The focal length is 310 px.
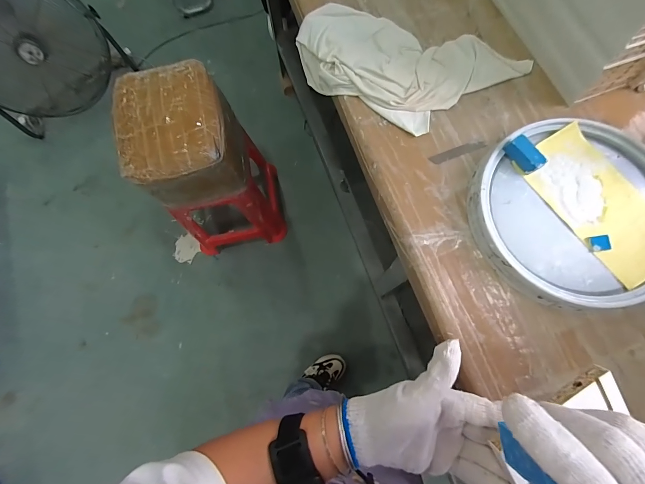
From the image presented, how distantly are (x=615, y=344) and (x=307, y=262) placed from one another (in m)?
1.024

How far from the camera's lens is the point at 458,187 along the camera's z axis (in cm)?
50.9

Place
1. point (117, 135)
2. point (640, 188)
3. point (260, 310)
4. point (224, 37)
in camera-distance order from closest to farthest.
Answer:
point (640, 188), point (117, 135), point (260, 310), point (224, 37)

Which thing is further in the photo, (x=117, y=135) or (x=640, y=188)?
(x=117, y=135)

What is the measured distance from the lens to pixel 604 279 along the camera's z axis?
442mm

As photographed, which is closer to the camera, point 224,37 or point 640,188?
point 640,188

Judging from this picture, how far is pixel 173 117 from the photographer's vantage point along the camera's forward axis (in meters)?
0.789

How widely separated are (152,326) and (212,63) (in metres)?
1.396

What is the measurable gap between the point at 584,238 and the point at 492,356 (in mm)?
225

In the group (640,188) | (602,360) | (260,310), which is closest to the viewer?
(602,360)

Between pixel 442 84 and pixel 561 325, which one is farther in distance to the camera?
pixel 442 84

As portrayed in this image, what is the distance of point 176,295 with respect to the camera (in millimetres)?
1410

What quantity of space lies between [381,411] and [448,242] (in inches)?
11.75

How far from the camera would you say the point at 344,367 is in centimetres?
114.5

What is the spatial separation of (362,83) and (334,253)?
0.865m

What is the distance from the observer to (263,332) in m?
1.317

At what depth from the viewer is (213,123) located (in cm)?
78.2

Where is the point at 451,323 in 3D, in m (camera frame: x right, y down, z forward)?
(0.193, 0.122, 0.458)

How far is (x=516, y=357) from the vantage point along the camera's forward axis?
0.438 meters

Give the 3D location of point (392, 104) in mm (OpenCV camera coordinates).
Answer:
(123, -241, 539)

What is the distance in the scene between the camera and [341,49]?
1.871 feet

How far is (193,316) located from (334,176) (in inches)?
35.19

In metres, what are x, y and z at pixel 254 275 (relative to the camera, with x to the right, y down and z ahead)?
(-0.292, 0.146, 1.323)
